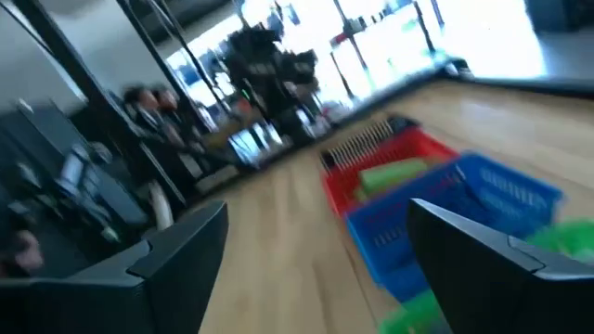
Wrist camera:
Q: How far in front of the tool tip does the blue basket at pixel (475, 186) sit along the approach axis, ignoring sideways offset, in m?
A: about 0.192 m
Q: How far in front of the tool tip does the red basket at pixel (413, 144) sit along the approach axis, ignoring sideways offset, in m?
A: about 0.317 m
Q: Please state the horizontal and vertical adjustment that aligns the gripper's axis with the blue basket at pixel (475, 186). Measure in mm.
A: 177 mm to the right; 74 mm down
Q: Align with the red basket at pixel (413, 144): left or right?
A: right
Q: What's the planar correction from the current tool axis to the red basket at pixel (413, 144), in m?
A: 0.155 m to the right; 0.064 m down
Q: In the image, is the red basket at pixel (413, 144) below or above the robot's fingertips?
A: above
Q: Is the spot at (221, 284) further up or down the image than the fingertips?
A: down
